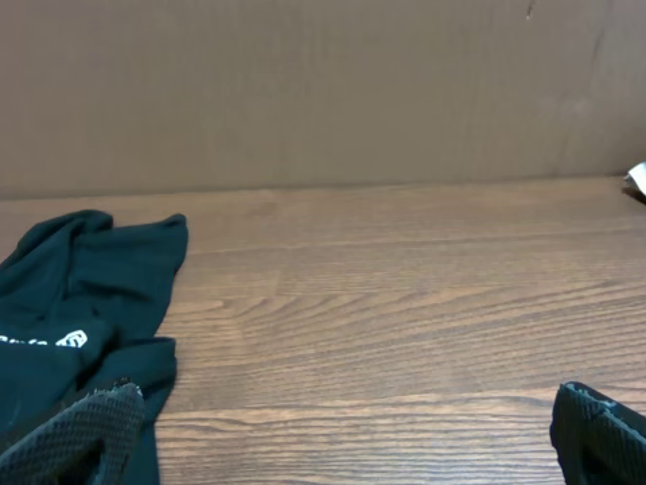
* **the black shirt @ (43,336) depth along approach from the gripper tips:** 7 inches
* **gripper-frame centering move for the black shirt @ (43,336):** left 8 inches, down 4 inches
